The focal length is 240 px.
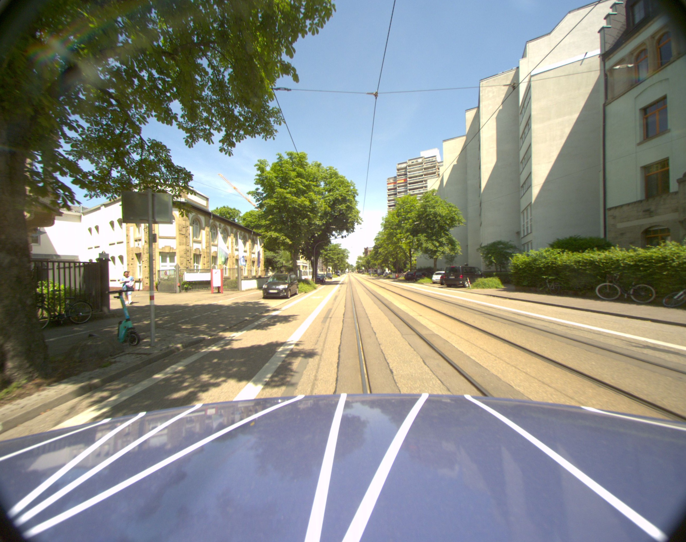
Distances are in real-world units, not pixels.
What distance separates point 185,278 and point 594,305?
2377 cm

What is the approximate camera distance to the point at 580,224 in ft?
69.4

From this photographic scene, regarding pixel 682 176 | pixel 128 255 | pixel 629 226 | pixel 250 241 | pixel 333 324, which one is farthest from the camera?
pixel 250 241

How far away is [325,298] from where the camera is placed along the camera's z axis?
1587 cm

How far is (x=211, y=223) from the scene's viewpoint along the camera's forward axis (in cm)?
2606

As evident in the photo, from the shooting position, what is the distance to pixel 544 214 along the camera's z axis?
73.1ft

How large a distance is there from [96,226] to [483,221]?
44974 mm

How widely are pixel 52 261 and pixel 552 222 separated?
51.0m

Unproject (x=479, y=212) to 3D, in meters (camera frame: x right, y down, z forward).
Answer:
(20.05, -9.11, 35.67)

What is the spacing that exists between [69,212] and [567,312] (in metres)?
13.8

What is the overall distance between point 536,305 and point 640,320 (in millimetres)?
3628

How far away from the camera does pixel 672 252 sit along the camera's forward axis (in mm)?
8555

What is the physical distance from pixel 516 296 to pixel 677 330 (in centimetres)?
728

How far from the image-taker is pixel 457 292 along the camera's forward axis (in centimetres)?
1755

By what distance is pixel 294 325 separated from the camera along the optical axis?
26.3 ft

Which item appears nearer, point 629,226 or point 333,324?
point 333,324

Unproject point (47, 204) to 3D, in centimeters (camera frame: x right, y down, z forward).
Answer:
(-472, -110, 383)

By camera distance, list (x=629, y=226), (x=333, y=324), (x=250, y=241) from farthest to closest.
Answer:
1. (x=250, y=241)
2. (x=629, y=226)
3. (x=333, y=324)

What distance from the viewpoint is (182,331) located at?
753 centimetres

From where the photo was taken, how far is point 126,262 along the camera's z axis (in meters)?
22.5

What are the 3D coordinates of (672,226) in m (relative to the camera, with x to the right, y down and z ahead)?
(17.50, -2.50, 12.85)

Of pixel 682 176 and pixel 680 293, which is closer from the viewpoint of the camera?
pixel 680 293

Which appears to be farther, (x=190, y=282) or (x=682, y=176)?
(x=190, y=282)
